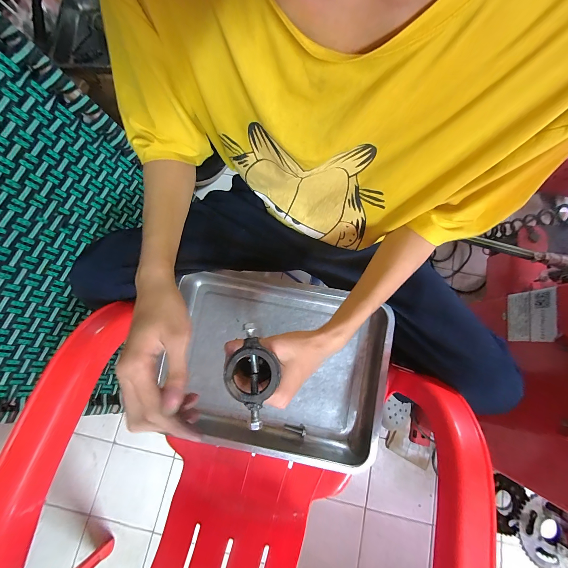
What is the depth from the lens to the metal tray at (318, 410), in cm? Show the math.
Opposite edges: (188, 373), (387, 373)
Physical size across the view ≈ 35.7 cm
Size in pixels = 387 − 188 = 199 px
Focal length ≈ 260 px
Distance = focal length × physical size / size in pixels = 260 × 35.7 / 199 = 46.6 cm
